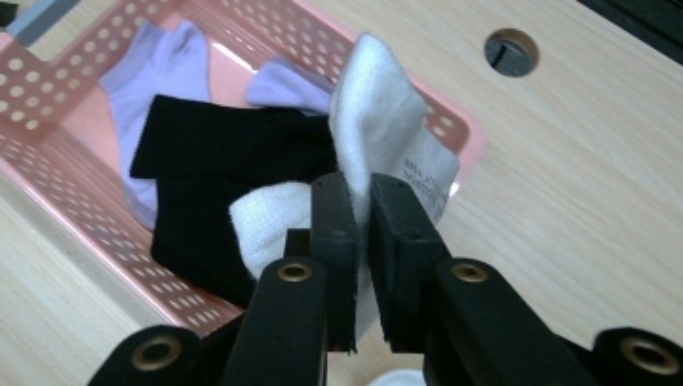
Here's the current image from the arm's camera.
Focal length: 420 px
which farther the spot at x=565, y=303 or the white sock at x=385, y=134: spot at x=565, y=303
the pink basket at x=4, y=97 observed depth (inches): 10.9
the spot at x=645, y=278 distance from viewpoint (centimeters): 33.2
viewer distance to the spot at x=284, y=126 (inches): 12.0
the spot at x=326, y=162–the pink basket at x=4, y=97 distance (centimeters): 23.5
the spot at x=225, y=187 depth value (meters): 0.300
